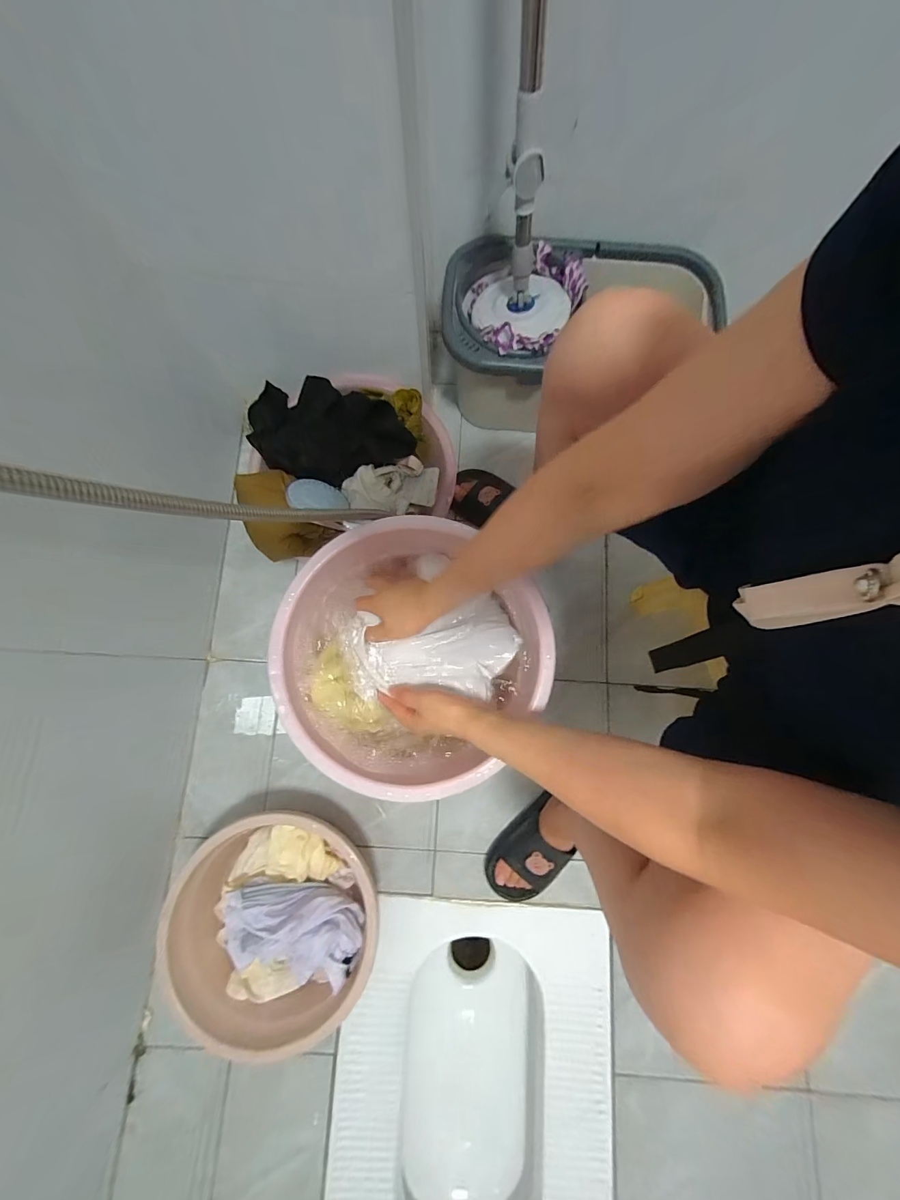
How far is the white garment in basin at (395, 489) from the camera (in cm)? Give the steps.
Endpoints: (341, 491), (439, 473)
Physical size ≈ 16.4 cm
Size in the image = √((439 - 341)² + (491 - 473)²) = 100 px
Focal length ≈ 390 px
Distance = focal length × physical size / size in the image = 390 × 16.4 / 100 = 64.0 cm
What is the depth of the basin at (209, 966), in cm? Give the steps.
Endpoints: (267, 812), (267, 1062)
Physical size ≈ 37.5 cm
Size in the image = 1062 - 812 = 250 px
Distance = focal length × physical size / size in the image = 390 × 37.5 / 250 = 58.5 cm
